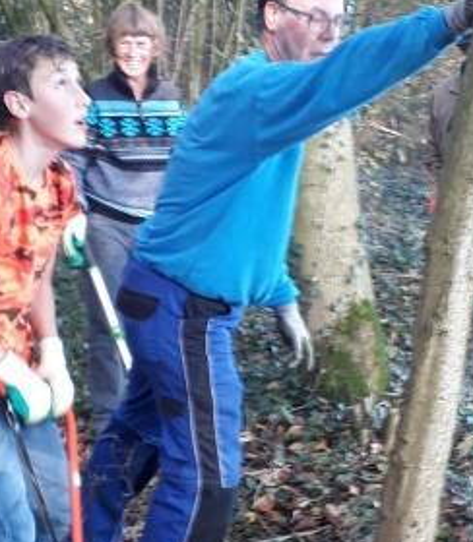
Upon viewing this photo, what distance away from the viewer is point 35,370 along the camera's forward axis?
3748 millimetres

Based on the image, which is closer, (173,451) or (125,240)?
(173,451)

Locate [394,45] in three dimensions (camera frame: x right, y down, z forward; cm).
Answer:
(36, -51, 268)

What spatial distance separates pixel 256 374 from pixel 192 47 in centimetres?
260

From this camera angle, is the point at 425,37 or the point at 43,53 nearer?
the point at 425,37

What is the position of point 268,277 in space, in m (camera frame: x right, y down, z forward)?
(0.10, 0.02, 3.78)

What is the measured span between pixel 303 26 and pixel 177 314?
0.96m

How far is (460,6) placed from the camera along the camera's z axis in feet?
8.99

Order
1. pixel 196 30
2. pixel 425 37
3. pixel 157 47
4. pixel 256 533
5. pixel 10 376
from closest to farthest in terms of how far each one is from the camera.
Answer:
pixel 425 37 → pixel 10 376 → pixel 256 533 → pixel 157 47 → pixel 196 30

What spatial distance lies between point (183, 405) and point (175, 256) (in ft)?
1.52

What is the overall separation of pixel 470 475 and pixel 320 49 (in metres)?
2.12

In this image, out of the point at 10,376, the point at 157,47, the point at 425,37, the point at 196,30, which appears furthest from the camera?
the point at 196,30

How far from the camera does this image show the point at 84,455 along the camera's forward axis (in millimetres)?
5540

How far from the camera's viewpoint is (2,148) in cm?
347

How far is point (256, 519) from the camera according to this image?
15.3 ft

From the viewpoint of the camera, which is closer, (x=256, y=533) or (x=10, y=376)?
(x=10, y=376)

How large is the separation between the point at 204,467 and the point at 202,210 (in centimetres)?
80

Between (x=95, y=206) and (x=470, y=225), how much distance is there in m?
2.81

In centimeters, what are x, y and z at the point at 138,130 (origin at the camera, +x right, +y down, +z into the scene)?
(-44, -64, 541)

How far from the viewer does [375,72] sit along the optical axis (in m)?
2.72

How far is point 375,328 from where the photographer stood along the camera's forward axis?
5.51 meters

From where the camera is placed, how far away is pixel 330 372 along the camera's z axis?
18.0ft

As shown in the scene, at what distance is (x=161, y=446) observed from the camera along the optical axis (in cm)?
381
